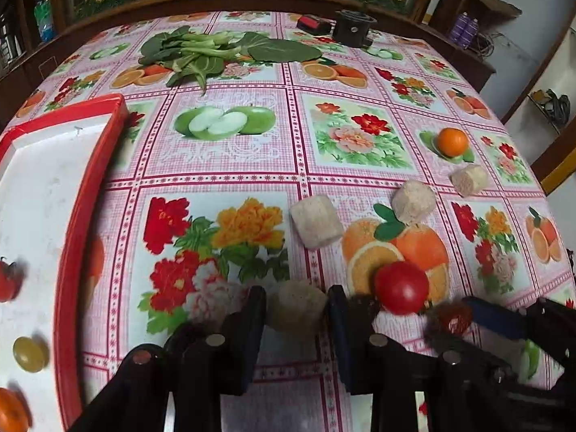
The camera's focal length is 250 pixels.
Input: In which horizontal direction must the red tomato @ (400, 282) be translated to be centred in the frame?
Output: left
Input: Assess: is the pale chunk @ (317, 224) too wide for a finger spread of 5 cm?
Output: No
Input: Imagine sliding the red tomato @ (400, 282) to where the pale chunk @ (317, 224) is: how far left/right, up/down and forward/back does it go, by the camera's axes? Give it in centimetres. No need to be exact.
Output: left: 4, then up: 3, then forward: 1
